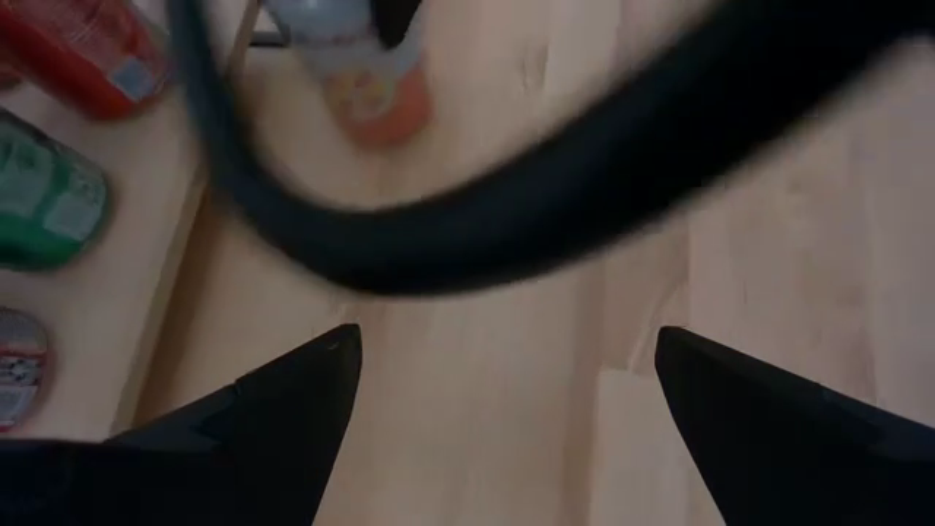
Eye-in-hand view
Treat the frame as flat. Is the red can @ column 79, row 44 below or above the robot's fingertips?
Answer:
Above.
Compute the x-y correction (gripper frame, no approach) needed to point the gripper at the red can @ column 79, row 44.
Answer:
Left 18.6 centimeters, up 7.8 centimeters.
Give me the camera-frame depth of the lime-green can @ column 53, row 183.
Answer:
20.6 centimeters.
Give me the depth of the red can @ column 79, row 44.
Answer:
20.9 centimeters.
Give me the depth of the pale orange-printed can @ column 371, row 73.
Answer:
23.3 centimeters.
